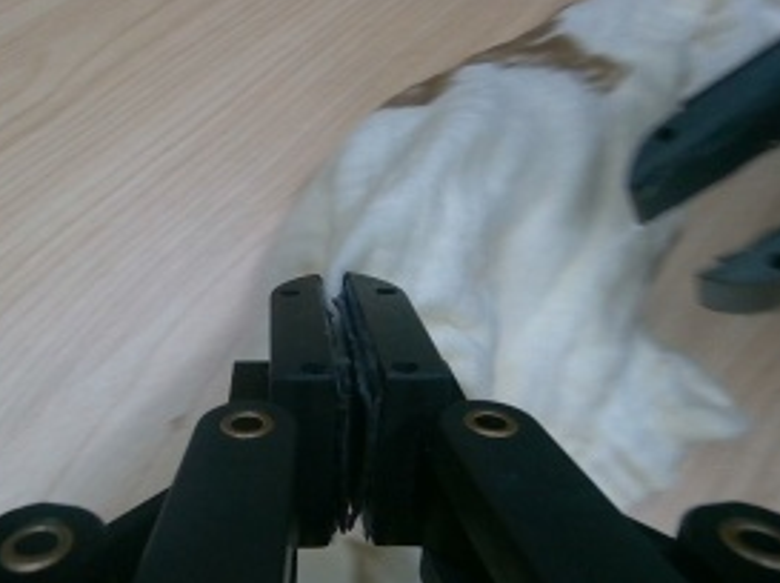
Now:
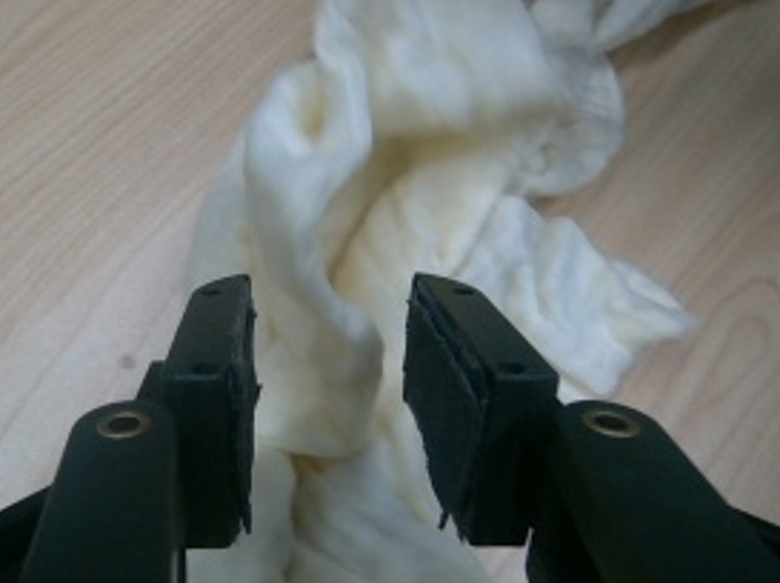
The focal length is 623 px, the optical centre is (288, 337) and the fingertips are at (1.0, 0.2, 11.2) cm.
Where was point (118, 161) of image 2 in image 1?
[175, 209]
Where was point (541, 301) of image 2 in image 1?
[600, 391]
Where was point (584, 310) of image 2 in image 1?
[637, 404]
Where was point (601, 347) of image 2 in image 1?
[656, 442]
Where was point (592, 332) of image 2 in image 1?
[647, 428]
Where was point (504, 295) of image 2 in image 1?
[556, 383]
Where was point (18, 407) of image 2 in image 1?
[67, 463]
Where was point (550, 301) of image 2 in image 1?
[608, 395]
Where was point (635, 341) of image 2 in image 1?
[686, 438]
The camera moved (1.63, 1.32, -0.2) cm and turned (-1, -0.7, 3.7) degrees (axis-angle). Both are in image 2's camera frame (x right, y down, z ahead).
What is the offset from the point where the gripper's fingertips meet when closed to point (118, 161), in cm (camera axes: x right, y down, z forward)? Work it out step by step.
In image 1: (175, 209)
Lens distortion: small
Corrected for the turn = (175, 209) rotated by (1, 0.7, -3.7) degrees = (174, 205)
Parallax in x = 174 - 118 = 56 px
Pixels from centre = 174 - 288 = -114 px
Depth = (focal length * move right - pixels from centre * move ahead) / parallax = (623 * 1.63 - (-114) * (-0.2)) / 56 = (1015.49 - 22.8) / 56 = 992.69 / 56 = 17.7 cm
Right of the camera = (x - centre x) * depth / focal length = (118 - 288) * 17.7 / 623 = -4.8 cm
Down from the camera = (y - centre y) * depth / focal length = (161 - 337) * 17.7 / 623 = -5.0 cm
From the fingertips = (right, down, depth) - fingertips = (-4.8, -5.0, 17.7) - (1.0, 0.2, 11.2) = (-5.8, -5.2, 6.5) cm
Would closing now pinch that exact spot? no
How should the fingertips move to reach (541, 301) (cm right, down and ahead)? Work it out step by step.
In image 1: (600, 391)
Lens distortion: small
Corrected for the turn = (600, 391) rotated by (1, 0.7, -3.7) degrees = (612, 360)
Parallax in x = 612 - 541 = 71 px
Pixels from centre = 612 - 288 = 324 px
Depth = (focal length * move right - pixels from centre * move ahead) / parallax = (623 * 1.63 - 324 * (-0.2)) / 71 = (1015.49 - (-64.8)) / 71 = 1080.29 / 71 = 15.2 cm
Right of the camera = (x - centre x) * depth / focal length = (541 - 288) * 15.2 / 623 = 6.2 cm
Down from the camera = (y - centre y) * depth / focal length = (301 - 337) * 15.2 / 623 = -0.9 cm
From the fingertips = (right, down, depth) - fingertips = (6.2, -0.9, 15.2) - (1.0, 0.2, 11.2) = (5.2, -1.1, 4.0) cm
Would closing now pinch that exact spot? no
